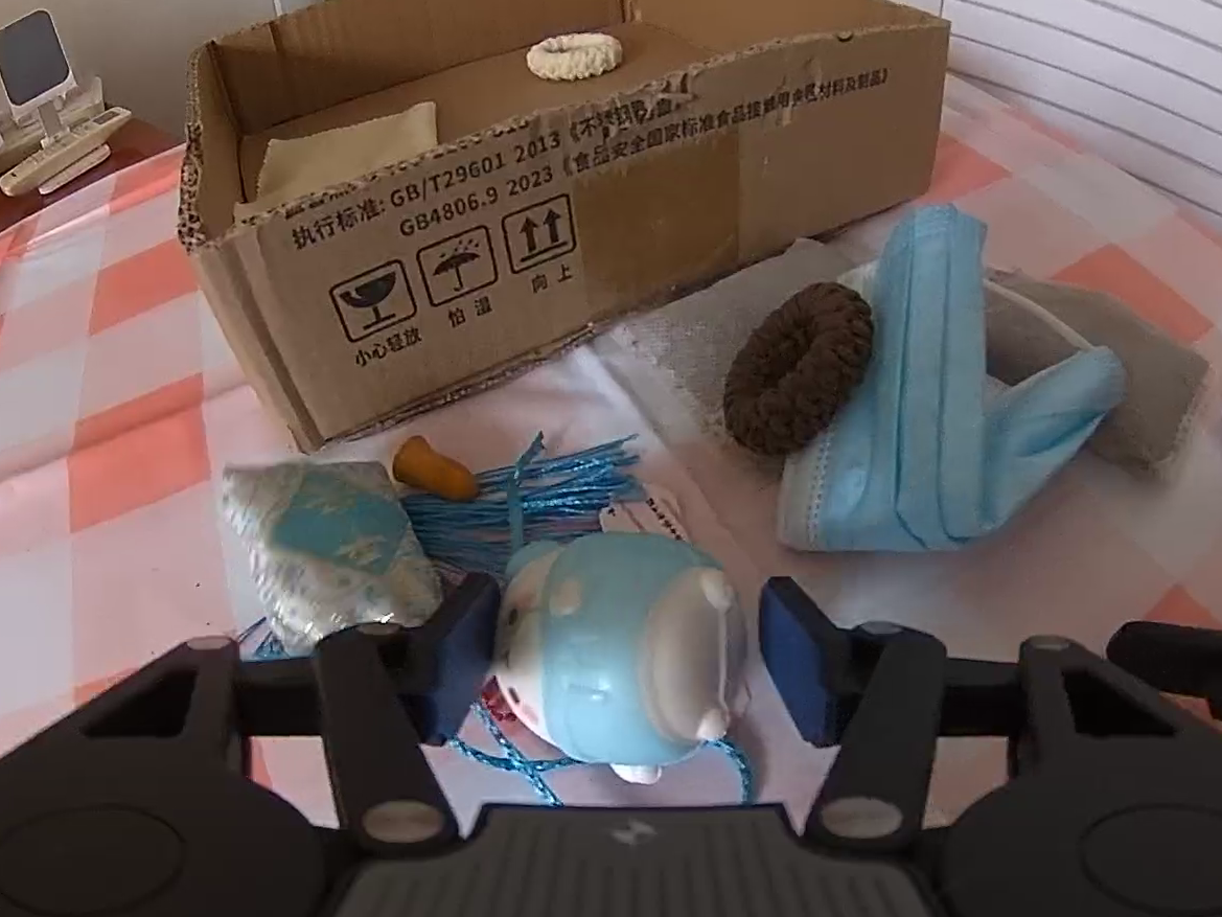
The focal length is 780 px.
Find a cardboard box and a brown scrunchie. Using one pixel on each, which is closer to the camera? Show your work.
Cardboard box: pixel (771, 104), depth ≈ 22.1 cm
Brown scrunchie: pixel (771, 419), depth ≈ 18.6 cm
Compare the depths: 18.6 < 22.1
Answer: brown scrunchie
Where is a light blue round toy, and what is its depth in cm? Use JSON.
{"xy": [620, 646], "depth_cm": 12.0}
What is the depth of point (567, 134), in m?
0.194
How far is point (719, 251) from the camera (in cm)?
24.9
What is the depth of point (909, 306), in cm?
17.4
